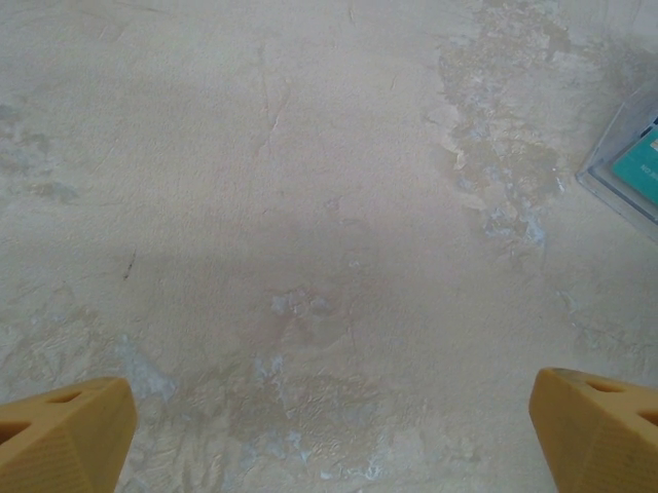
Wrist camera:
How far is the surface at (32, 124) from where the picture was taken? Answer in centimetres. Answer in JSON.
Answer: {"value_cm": 20.5}
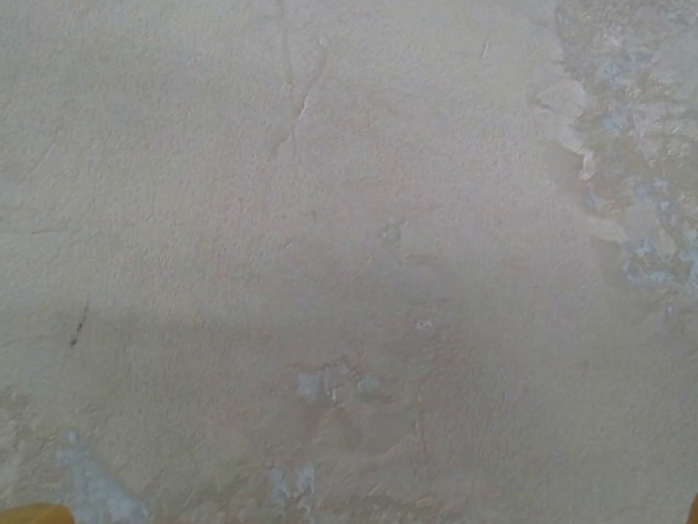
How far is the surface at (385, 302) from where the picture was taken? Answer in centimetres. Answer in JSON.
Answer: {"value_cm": 20.8}
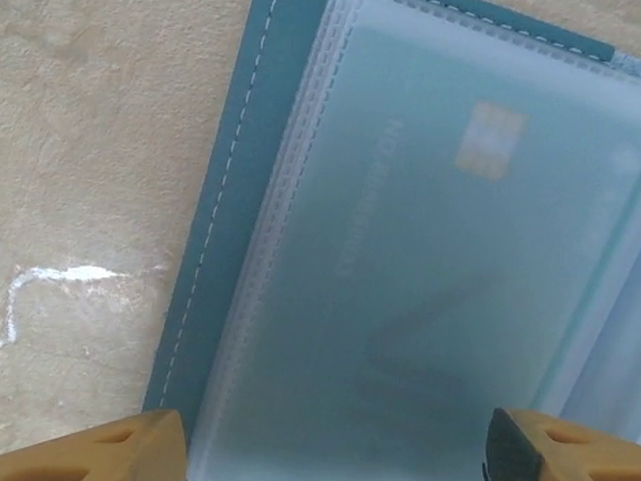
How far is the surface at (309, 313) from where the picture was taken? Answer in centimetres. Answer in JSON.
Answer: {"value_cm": 9.7}
